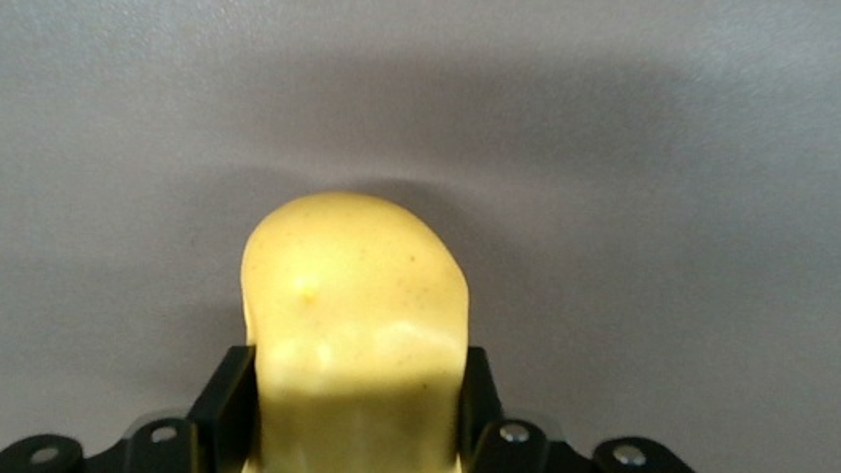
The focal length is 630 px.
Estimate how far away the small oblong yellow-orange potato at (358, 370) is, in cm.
14.7
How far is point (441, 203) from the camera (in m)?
0.18
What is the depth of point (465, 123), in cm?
17.4
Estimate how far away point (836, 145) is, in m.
0.18
